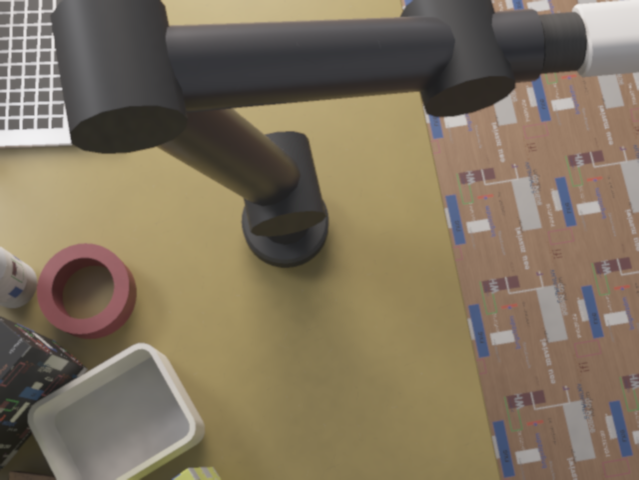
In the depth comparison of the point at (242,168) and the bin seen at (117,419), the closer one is the point at (242,168).
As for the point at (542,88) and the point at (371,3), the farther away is the point at (542,88).
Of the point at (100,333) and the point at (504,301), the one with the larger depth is the point at (504,301).
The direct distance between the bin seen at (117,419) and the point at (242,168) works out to 17.1 inches.
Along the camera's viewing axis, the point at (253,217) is 37.3 inches out.
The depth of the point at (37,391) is 39.3 inches.
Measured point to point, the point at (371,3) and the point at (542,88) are 33.9 inches apart.
